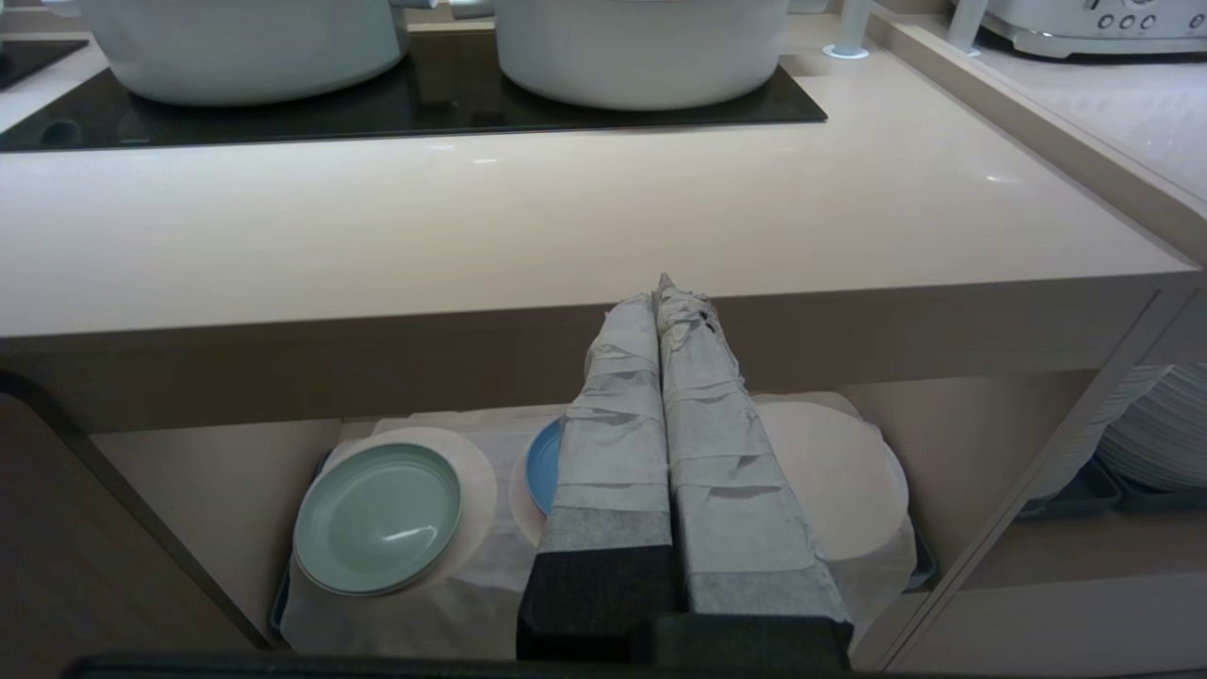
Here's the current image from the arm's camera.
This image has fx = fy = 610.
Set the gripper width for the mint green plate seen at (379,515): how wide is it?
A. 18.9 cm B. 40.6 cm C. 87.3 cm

A. 18.9 cm

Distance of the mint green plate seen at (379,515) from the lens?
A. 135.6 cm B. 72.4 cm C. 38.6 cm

B. 72.4 cm

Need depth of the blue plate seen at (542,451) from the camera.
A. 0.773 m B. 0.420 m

A. 0.773 m

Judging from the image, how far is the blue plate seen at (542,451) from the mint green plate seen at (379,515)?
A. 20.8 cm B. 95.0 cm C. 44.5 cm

A. 20.8 cm

